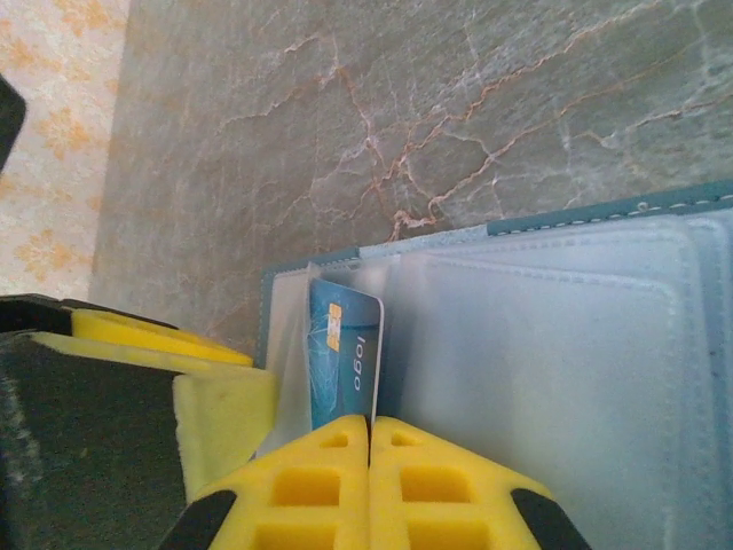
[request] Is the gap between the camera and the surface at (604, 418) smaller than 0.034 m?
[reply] no
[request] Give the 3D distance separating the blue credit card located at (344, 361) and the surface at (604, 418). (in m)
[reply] ~0.058 m
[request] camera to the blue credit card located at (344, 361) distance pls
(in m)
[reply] ~0.109 m
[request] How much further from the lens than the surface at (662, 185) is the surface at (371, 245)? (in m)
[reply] ~0.053 m
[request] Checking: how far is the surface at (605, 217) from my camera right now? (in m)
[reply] ~0.077 m
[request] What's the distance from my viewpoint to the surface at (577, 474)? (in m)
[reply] ~0.073 m
